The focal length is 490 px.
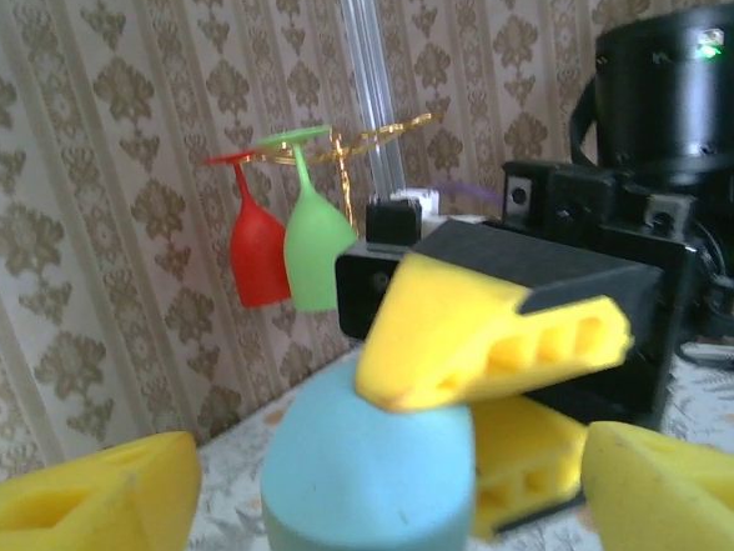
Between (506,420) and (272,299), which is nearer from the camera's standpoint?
(506,420)

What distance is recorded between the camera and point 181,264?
60.9cm

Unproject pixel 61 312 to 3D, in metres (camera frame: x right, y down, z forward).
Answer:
(-0.316, 0.039, 0.508)

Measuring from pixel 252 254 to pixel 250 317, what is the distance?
17.2cm

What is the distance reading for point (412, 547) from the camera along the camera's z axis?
0.075m

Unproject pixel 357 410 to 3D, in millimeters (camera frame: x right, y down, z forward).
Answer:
(-2, 27, 98)

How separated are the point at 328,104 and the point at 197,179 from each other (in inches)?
11.11

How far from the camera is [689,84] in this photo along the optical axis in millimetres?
167

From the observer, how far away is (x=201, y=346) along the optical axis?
0.630m

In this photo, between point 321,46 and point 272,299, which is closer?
point 272,299

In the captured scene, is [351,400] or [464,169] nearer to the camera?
[351,400]

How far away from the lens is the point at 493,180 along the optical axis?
78.0 cm

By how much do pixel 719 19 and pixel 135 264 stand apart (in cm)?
56.5

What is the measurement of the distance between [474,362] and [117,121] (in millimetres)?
575

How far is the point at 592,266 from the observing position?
108 millimetres

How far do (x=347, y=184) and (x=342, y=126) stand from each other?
0.963 ft

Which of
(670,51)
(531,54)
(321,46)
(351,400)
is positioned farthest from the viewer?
(321,46)

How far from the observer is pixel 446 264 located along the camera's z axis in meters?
0.114

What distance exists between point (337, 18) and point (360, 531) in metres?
0.879

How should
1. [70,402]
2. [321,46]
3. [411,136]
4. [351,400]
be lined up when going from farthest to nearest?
[411,136]
[321,46]
[70,402]
[351,400]

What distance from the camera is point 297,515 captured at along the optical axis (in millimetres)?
79

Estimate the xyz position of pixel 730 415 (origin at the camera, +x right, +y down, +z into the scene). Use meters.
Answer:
(0.361, 0.139, 0.468)

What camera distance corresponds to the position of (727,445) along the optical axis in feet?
1.410
